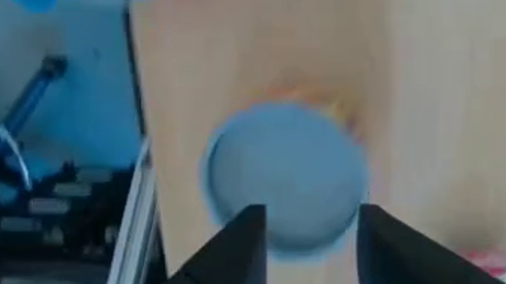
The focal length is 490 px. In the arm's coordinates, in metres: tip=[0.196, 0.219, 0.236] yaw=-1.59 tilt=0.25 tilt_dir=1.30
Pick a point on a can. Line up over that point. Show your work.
Can: pixel (286, 176)
Spot straight below the gripper: (349, 137)
Offset right in the picture ~ -0.025 m
Offset up in the picture ~ -0.019 m
Picture right, in the arm's axes = (cos(yaw), sin(yaw)) = (cos(-1.59), sin(-1.59)) = (-0.019, -1.000)
Picture up, in the arm's axes = (-sin(yaw), cos(yaw)) = (1.000, -0.019)
Move = offset right * picture right + offset up * picture up = -0.025 * (-0.019, -1.000) + (-0.019) * (1.000, -0.019) = (-0.019, 0.025) m
New position = tip + move = (0.196, 0.219) + (-0.019, 0.025) = (0.177, 0.244) m
Distance to move = sqrt((-0.019)**2 + 0.025**2) = 0.031 m
Lined up already (within 0.02 m)? 0.031 >= 0.02, so no
